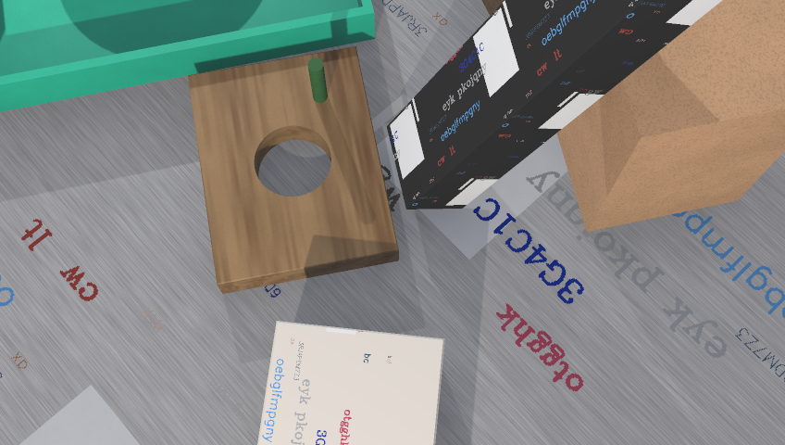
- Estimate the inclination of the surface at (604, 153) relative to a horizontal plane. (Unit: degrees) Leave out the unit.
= 90
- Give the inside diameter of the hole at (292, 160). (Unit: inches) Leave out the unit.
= 1.5
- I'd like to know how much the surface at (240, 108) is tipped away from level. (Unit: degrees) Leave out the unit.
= 0
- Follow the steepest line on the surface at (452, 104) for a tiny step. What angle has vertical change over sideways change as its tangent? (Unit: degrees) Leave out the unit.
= 63
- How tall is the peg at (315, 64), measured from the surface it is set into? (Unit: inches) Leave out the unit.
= 1.2
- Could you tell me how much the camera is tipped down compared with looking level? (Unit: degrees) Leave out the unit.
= 70
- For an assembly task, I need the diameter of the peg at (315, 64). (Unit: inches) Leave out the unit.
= 0.3
